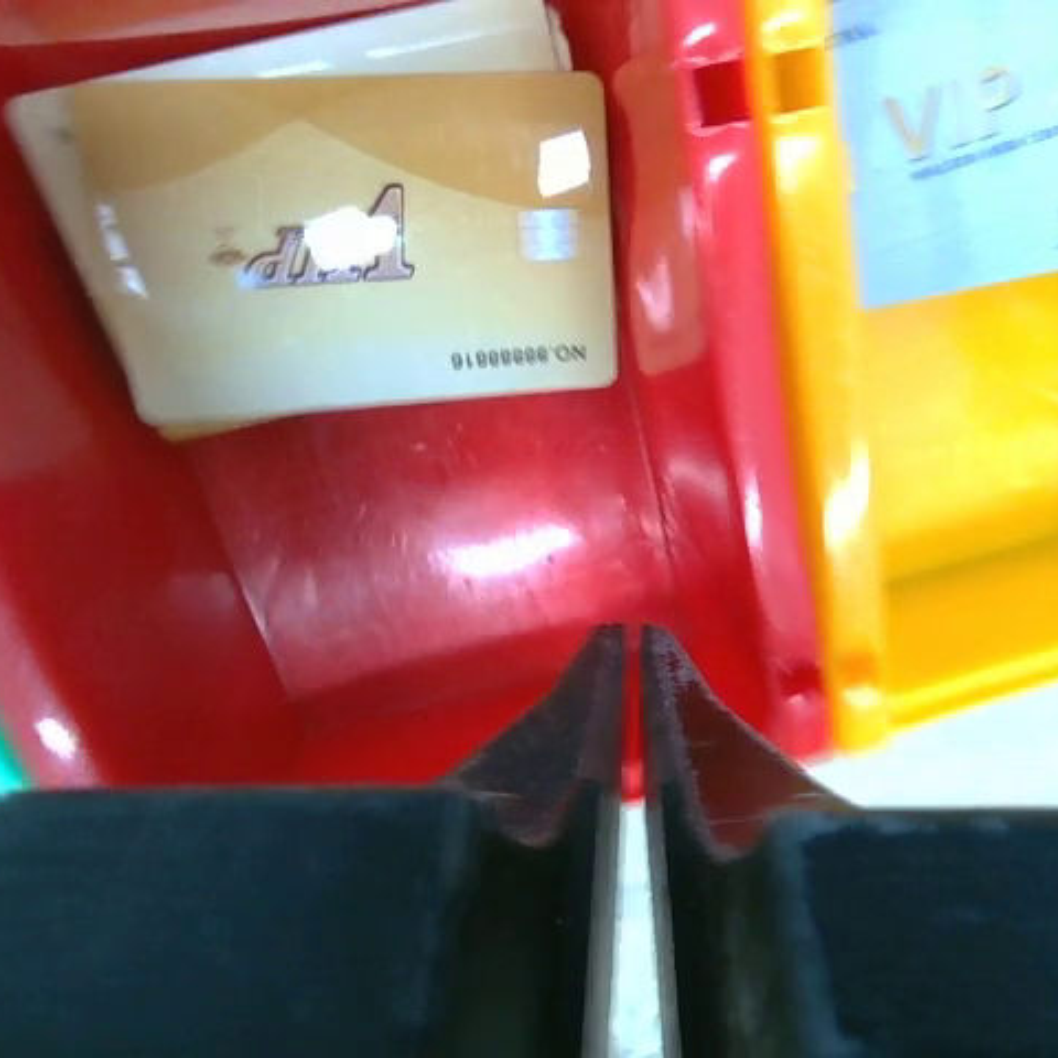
Q: Compute the depth of the tan card @ (325, 243) in camera coordinates.
[A] 7 cm
[B] 15 cm
[C] 4 cm
A: [B]
Q: From this photo, how wide is the tan card @ (325, 243)?
[A] 5 cm
[B] 23 cm
[C] 11 cm
A: [A]
